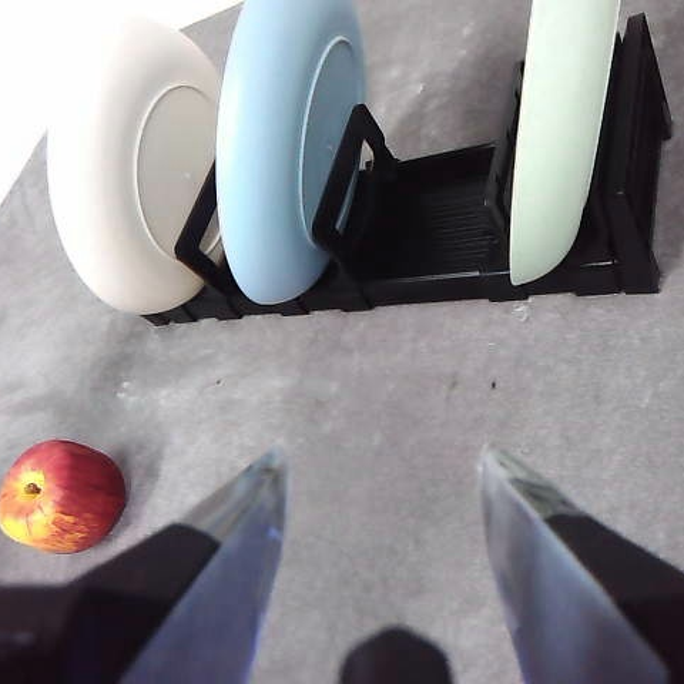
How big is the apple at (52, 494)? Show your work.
Actual span ≈ 7.5 cm
Edges: (5, 478), (118, 516)
Span in the image = √((118 − 5)² + (516 − 478)²) = 119 px
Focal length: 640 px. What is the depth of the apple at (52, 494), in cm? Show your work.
Depth = focal length × actual span ÷ span in the image = 640 × 7.5 ÷ 119 = 40.3 cm
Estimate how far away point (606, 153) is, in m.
0.286
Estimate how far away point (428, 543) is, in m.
0.324
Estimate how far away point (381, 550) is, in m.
0.334
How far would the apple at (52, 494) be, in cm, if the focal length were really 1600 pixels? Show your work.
Depth = focal length × actual span ÷ span in the image = 1600 × 7.5 ÷ 119 = 100.8 cm
